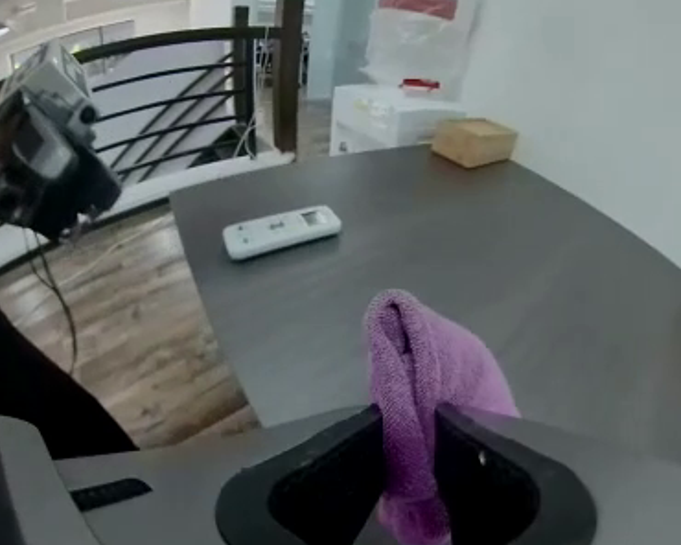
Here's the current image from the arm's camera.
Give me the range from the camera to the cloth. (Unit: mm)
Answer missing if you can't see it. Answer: 98 mm.
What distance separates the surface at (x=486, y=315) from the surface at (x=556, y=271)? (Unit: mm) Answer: Estimated: 165 mm.
